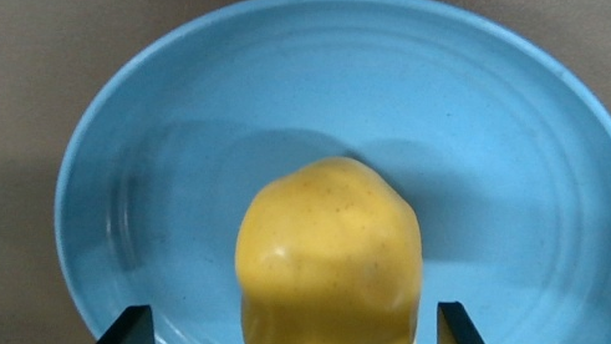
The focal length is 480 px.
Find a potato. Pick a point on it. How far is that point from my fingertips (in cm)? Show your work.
Where the fingertips would meet: pixel (296, 313), depth ≈ 16.4 cm
Potato: pixel (327, 292), depth ≈ 12.8 cm
Ahead = object depth - fingertip depth = 12.8 - 16.4 = -3.6 cm
Right of the fingertips ≈ 1.1 cm
Down from the fingertips ≈ -1.9 cm
Distance = √(ahead² + right² + down²) = √((-3.6)² + 1.1² + (-1.9)²) = 4.2 cm
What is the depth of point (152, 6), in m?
0.15
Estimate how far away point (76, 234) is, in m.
0.17
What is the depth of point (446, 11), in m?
0.12
